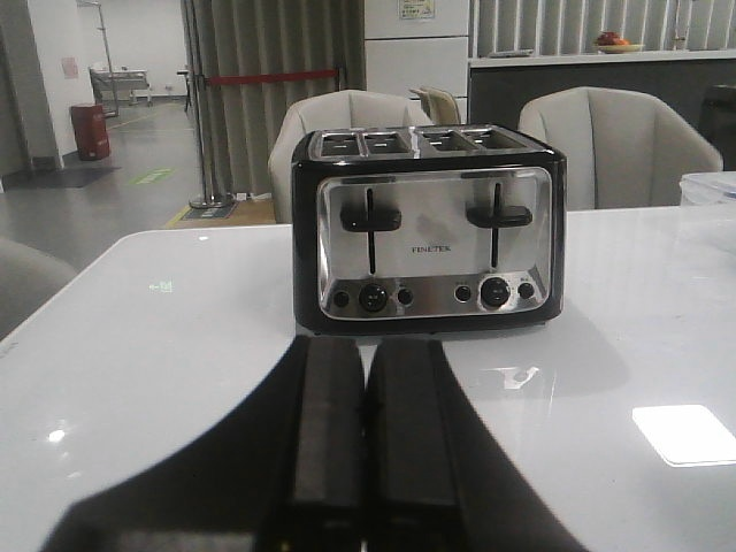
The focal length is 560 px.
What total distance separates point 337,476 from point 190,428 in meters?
0.385

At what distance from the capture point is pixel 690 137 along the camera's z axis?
1362 millimetres

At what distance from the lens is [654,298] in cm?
61.6

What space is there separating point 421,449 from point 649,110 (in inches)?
60.89

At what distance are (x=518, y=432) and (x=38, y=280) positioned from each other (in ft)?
1.974

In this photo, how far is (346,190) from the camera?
0.494 meters

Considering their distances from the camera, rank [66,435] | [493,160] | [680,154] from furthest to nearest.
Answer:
[680,154], [493,160], [66,435]

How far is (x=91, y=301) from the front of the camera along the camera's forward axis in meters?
0.649

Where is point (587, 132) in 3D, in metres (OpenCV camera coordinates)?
(0.554, -0.299, 1.442)

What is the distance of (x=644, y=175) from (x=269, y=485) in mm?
1528

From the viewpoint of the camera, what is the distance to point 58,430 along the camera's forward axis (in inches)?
16.81

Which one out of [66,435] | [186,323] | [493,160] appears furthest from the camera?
[186,323]

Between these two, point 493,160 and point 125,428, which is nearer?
point 125,428

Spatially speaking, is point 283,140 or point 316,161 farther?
point 283,140

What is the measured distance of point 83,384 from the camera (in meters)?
0.487

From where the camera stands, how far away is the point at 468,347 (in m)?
0.525

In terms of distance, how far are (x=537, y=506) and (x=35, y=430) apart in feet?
1.511

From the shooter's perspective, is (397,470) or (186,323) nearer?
(397,470)

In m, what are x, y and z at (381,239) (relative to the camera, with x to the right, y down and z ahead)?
(0.011, -0.010, 0.512)

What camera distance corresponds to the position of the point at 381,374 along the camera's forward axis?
0.102m

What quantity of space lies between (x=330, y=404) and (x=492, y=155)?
43.4 centimetres

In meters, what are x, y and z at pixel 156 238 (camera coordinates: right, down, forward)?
(-0.324, -0.018, 0.866)

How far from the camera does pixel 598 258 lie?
0.737m
